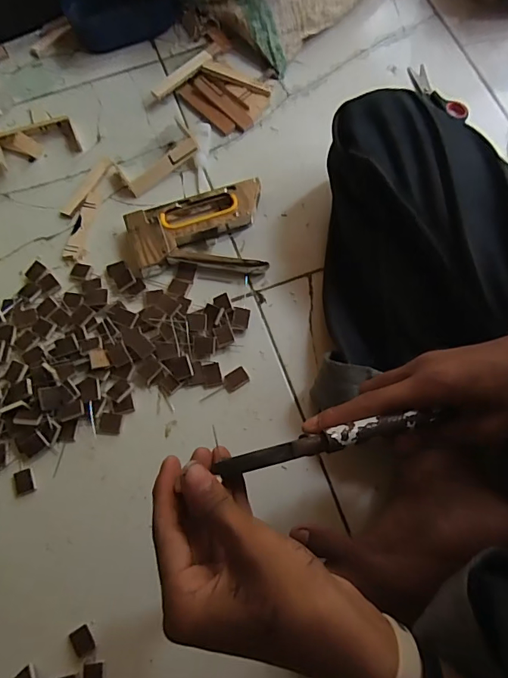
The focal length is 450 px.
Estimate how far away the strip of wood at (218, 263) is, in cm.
53.2
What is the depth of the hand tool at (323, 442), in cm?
29.8
